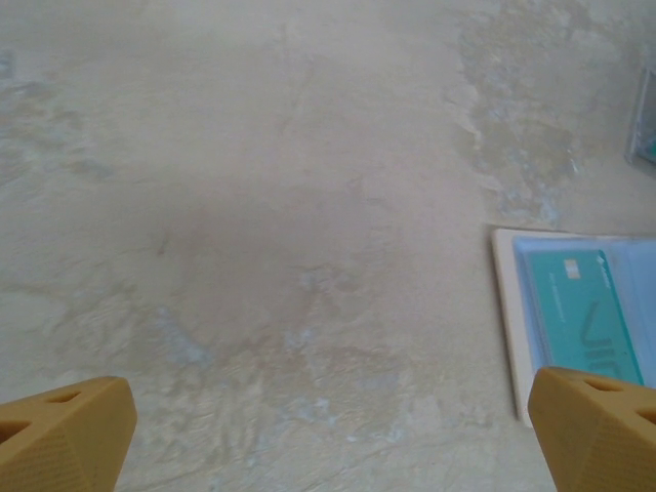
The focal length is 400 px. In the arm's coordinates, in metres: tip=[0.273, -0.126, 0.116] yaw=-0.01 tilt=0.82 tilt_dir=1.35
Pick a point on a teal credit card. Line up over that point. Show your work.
Teal credit card: pixel (581, 327)
Where the gripper would land: (278, 388)
Gap right in the image ≈ 0.168 m
Gap up in the image ≈ 0.032 m
Image right, in the arm's axes = (cos(yaw), sin(yaw)) = (cos(-0.01), sin(-0.01)) = (1.000, -0.010)
Image up, in the arm's axes = (-sin(yaw), cos(yaw)) = (0.010, 1.000)
Move = gap right × image right + gap up × image up = 0.168 × (1.000, -0.010) + 0.032 × (0.010, 1.000) = (0.168, 0.030) m
New position = tip + move = (0.273, -0.126) + (0.168, 0.030) = (0.441, -0.096) m
Length of the move = √(0.168² + 0.030²) = 0.171 m
Lined up before the move (within 0.02 m)? 0.171 ≥ 0.02, so no
